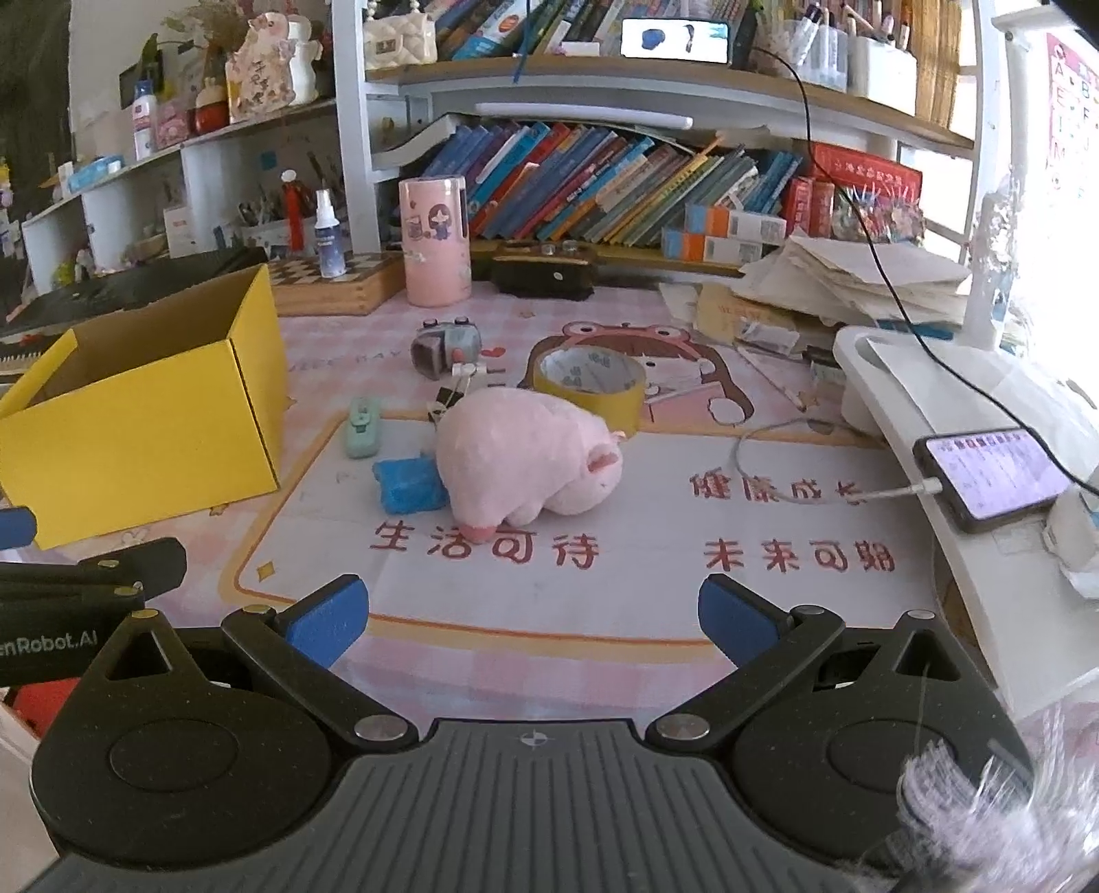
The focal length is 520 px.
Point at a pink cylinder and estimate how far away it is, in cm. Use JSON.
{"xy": [437, 241], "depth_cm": 56.0}
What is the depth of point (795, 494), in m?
0.318
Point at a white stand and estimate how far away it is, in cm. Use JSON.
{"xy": [956, 567], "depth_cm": 21.1}
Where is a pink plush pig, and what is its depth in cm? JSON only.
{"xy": [529, 453], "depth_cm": 26.8}
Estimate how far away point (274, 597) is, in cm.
25.5
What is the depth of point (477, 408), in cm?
27.9
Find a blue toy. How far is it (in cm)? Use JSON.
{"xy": [405, 484], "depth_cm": 30.1}
